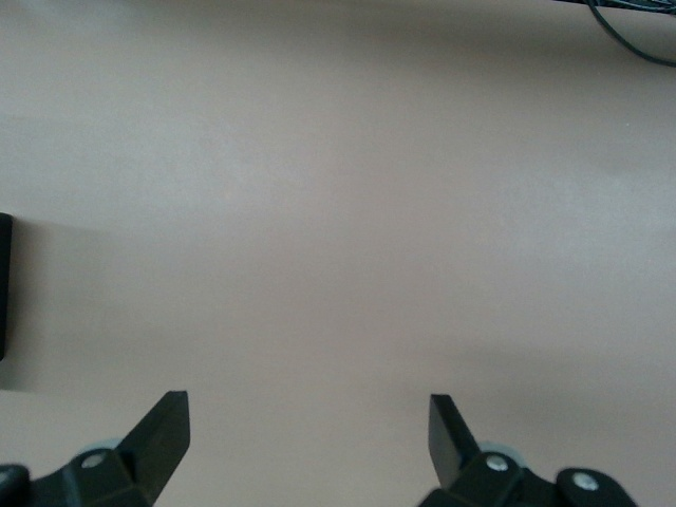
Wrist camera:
Question: the camera and the surface at <257, 399> more than 30 inches apart? Yes or no?
Answer: No

Question: Give an estimate of the distance between the surface at <527, 217> and the surface at <618, 444>. Report lengths in inches.
Answer: Between the surface at <527, 217> and the surface at <618, 444>, the distance is 13.7 inches.

Question: If I drew a straight line from the surface at <298, 392> to the surface at <461, 113>, how long would it be in inches?
Answer: In the real scene, the surface at <298, 392> and the surface at <461, 113> are separated by 18.1 inches, point to point.

Question: Please tell me the depth of the surface at <461, 113> as seen from the camera. Report lengths in inches.
Answer: The distance between the lens and the surface at <461, 113> is 22.4 inches.

